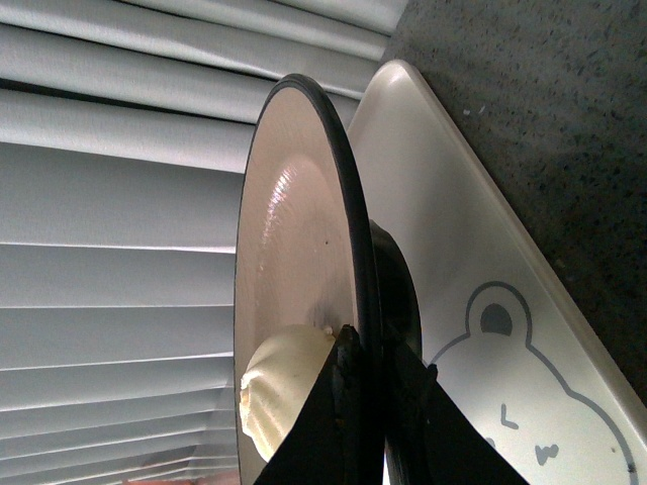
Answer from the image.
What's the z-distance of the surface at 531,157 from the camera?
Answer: 15.7cm.
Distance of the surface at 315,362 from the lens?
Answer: 14.0cm.
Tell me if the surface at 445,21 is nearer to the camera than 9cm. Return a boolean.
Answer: False
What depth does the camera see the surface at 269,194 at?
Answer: 21.9cm.
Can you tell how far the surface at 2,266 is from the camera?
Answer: 39.2cm.
